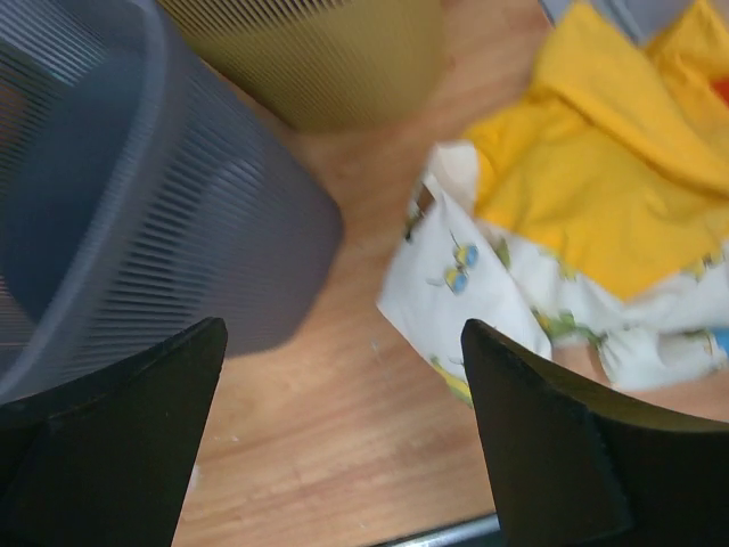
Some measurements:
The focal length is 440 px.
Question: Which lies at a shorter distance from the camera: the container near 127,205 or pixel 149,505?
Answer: Pixel 149,505

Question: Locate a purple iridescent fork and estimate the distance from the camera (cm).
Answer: Not in frame

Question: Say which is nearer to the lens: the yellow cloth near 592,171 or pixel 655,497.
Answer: Pixel 655,497

